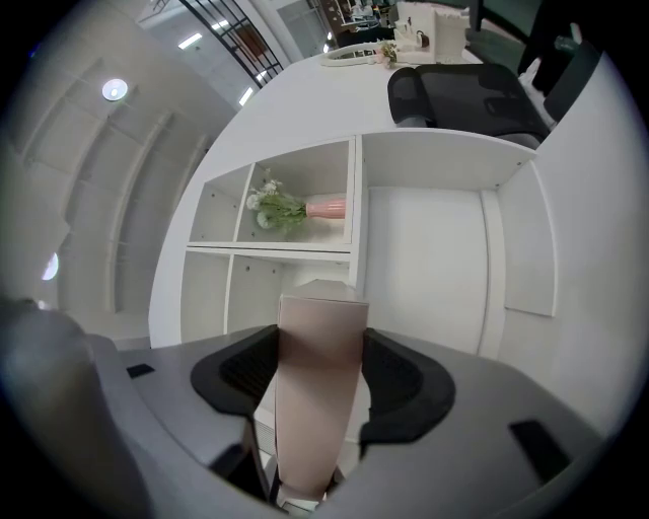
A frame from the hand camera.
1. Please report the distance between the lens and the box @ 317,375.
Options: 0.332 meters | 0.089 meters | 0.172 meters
0.089 meters
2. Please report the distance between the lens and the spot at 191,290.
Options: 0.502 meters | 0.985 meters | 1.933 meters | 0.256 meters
0.502 meters
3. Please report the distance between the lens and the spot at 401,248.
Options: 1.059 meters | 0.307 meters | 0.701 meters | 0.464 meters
0.464 meters
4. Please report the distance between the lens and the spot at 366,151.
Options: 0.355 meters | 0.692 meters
0.355 meters
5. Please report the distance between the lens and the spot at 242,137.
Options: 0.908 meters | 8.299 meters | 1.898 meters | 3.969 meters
0.908 meters
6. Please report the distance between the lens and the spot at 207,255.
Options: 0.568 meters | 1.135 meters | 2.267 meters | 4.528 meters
0.568 meters
